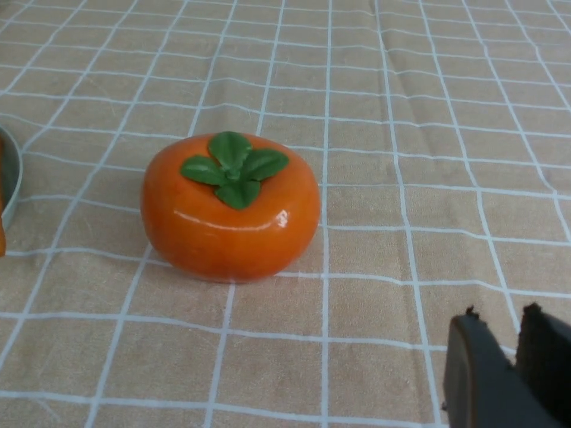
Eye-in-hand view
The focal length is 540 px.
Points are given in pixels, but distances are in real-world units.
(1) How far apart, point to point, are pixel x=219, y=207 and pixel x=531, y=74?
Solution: approx. 34.8 cm
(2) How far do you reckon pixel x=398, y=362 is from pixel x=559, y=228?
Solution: approx. 14.5 cm
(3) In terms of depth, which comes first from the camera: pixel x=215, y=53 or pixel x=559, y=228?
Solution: pixel x=559, y=228
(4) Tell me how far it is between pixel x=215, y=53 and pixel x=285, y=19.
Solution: approx. 10.0 cm
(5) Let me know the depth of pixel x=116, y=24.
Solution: approx. 50.5 cm
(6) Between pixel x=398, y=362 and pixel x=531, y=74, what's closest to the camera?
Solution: pixel x=398, y=362
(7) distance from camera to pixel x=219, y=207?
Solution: approx. 24.2 cm
